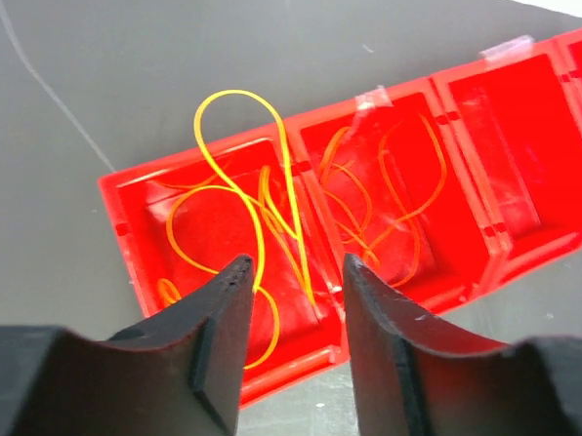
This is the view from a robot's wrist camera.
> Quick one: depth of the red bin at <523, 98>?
About 0.337m.
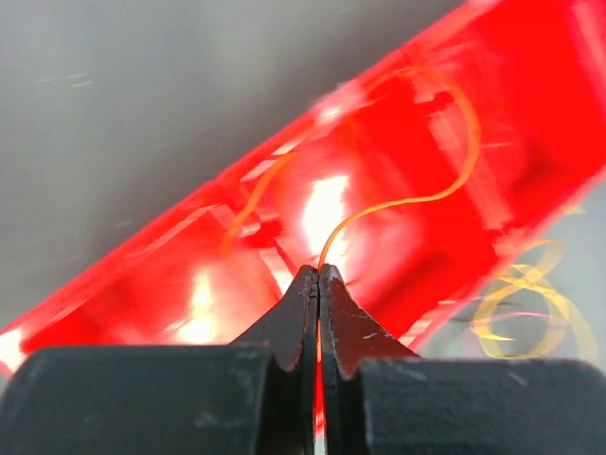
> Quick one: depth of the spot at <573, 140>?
About 0.304m.
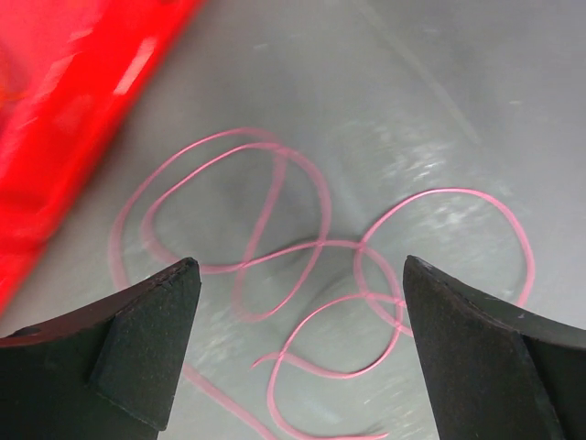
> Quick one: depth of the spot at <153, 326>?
About 0.103m.
